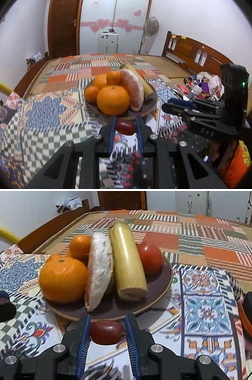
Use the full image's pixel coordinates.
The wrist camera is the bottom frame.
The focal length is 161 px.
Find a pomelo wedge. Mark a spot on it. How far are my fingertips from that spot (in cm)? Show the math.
Where the fingertips would meet: at (107, 324), depth ≈ 12.9 cm
Pomelo wedge: at (99, 274), depth ≈ 17.1 cm
Forward = object depth − fingertip depth = 17.1 − 12.9 = 4.2 cm
Right of the fingertips ≈ -0.7 cm
Down from the fingertips ≈ -4.3 cm
Total distance = √(forward² + right² + down²) = √(4.2² + (-0.7)² + (-4.3)²) = 6.1 cm
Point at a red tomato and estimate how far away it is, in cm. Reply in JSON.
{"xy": [150, 257], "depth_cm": 21.4}
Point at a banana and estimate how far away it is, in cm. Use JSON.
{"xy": [128, 260], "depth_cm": 18.6}
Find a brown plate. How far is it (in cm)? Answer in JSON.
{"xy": [160, 288], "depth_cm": 19.5}
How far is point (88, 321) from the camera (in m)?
0.109
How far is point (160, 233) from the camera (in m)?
0.815
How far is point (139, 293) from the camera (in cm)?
17.8
